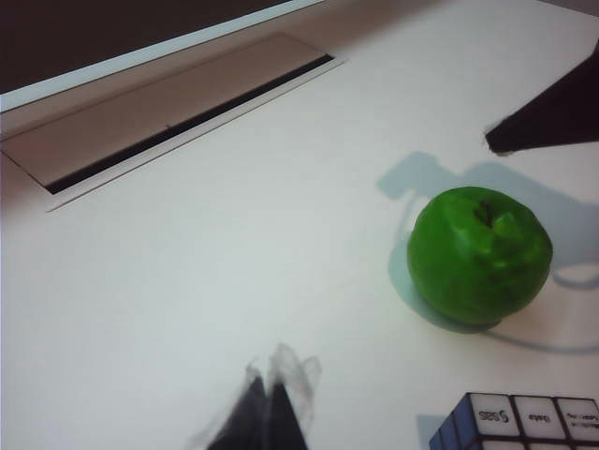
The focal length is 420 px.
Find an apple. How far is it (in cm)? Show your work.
Location: (481, 250)
Edges: (448, 316), (507, 196)
Size in the image = sqrt((507 - 448)^2 + (316 - 196)^2) = 134 px
Real size: about 7.9 cm
Depth = focal length * real size / size in the image = 420 * 7.9 / 134 = 24.8 cm
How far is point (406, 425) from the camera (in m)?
0.224
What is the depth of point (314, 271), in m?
0.292
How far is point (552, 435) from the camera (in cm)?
16.8
